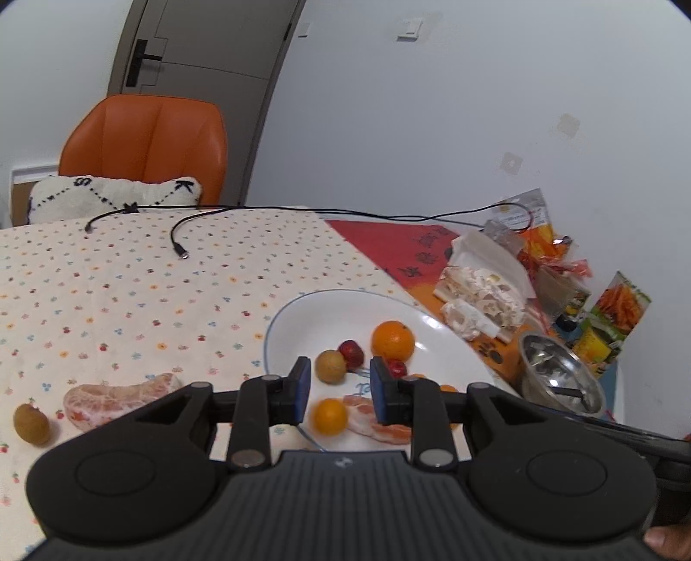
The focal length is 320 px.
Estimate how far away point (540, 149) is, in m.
0.656
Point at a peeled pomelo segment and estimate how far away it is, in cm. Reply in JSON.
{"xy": [366, 423], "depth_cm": 21.0}
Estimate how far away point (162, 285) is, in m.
0.290
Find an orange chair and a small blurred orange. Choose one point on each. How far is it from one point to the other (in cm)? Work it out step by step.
Orange chair: pixel (147, 143), depth ~ 66.7 cm
Small blurred orange: pixel (331, 415), depth ~ 19.4 cm
Offset across the image ~ 68.8 cm
Depth offset = 66.7 - 19.4 = 47.3 cm
Distance = sqrt(offset across the image**2 + depth offset**2) = sqrt(68.8**2 + 47.3**2) = 83.5 cm
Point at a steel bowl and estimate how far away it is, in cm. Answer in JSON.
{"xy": [562, 376], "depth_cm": 34.1}
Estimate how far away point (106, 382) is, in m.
0.179
